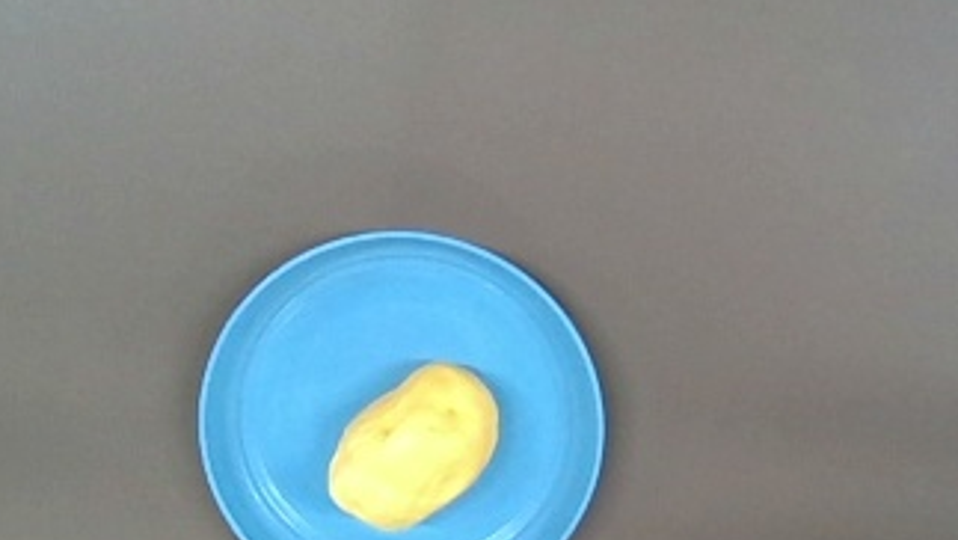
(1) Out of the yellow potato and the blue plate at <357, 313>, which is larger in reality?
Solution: the blue plate
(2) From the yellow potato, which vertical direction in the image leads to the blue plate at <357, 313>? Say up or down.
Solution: up
